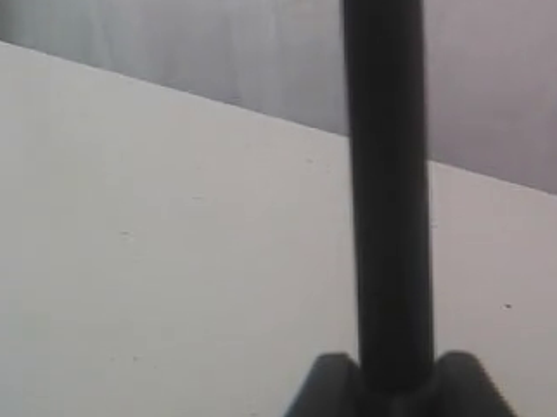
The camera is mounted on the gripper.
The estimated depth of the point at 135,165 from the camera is 70.3 centimetres.
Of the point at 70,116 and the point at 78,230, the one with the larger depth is the point at 70,116.
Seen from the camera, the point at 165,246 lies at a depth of 59.3 centimetres.
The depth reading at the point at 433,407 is 10.4 centimetres.
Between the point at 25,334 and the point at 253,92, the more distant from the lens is the point at 253,92.
